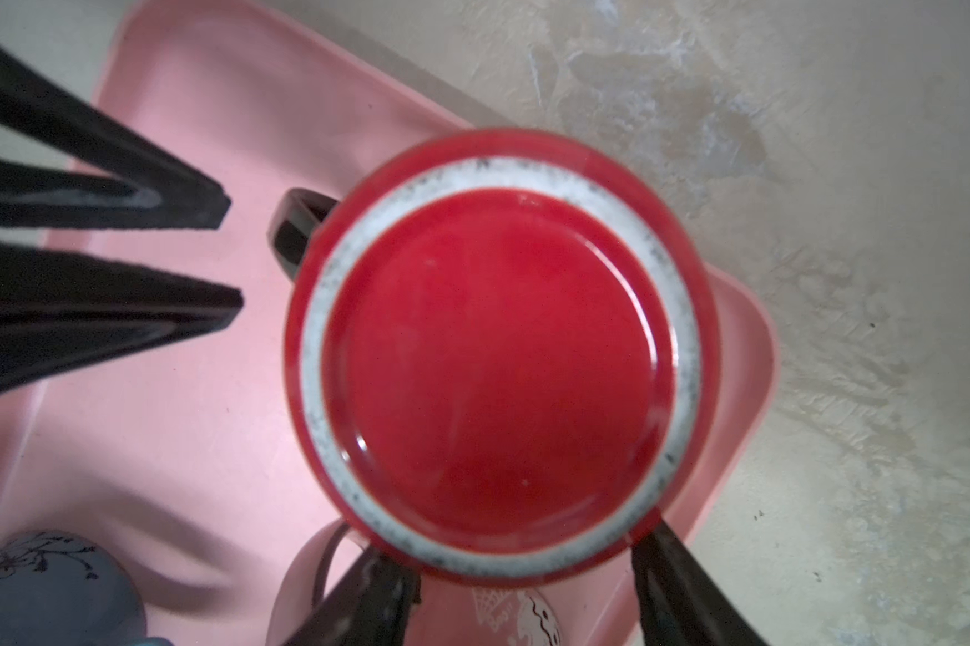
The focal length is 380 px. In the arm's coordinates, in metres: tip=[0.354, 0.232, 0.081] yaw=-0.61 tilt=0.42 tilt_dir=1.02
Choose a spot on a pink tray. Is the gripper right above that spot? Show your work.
Pink tray: pixel (150, 451)
Spot straight below the gripper: (526, 439)
Gap right in the image ≈ -0.160 m
Gap up in the image ≈ -0.006 m
Image right, in the arm's axes = (cos(yaw), sin(yaw)) = (cos(-0.61), sin(-0.61)) = (0.820, -0.573)
Image up, in the arm's axes = (-sin(yaw), cos(yaw)) = (0.573, 0.820)
Move = gap right × image right + gap up × image up = -0.160 × (0.820, -0.573) + (-0.006) × (0.573, 0.820) = (-0.135, 0.087) m
Target = tip + move = (0.354, 0.232) + (-0.135, 0.087) = (0.219, 0.319) m
Distance to move = √((-0.135)² + 0.087²) = 0.161 m
Lined up (within 0.02 m)? 0.161 ≥ 0.02, so no
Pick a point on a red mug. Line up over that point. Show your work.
Red mug: pixel (501, 329)
Spot straight below the gripper: (526, 439)
Gap right in the image ≈ -0.003 m
Gap up in the image ≈ 0.050 m
Image right, in the arm's axes = (cos(yaw), sin(yaw)) = (cos(-0.61), sin(-0.61)) = (0.820, -0.573)
Image up, in the arm's axes = (-sin(yaw), cos(yaw)) = (0.573, 0.820)
Move = gap right × image right + gap up × image up = -0.003 × (0.820, -0.573) + 0.050 × (0.573, 0.820) = (0.026, 0.043) m
Target = tip + move = (0.354, 0.232) + (0.026, 0.043) = (0.380, 0.275) m
Distance to move = √(0.026² + 0.043²) = 0.050 m
Lined up to begin with (within 0.02 m)? 0.050 ≥ 0.02, so no
